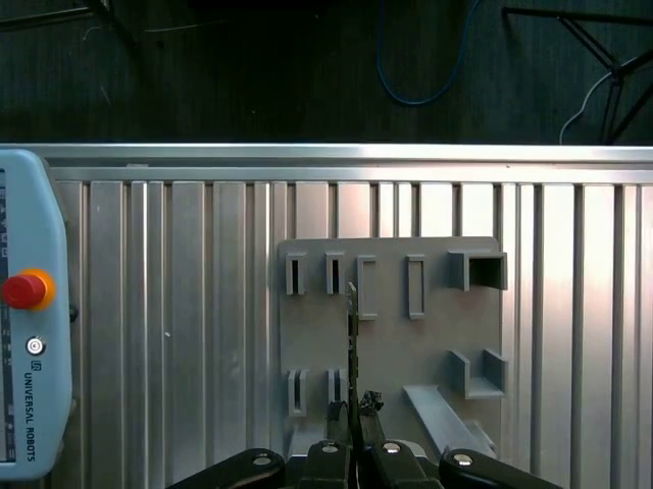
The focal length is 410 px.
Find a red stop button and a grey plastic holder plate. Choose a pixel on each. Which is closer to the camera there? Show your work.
Red stop button: at (23, 290), depth ≈ 33.0 cm
Grey plastic holder plate: at (420, 318), depth ≈ 36.8 cm
Compare the depths: 33.0 < 36.8
Closer: red stop button
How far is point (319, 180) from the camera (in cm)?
38.5
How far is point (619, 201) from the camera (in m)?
0.39
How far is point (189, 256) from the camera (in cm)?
38.5
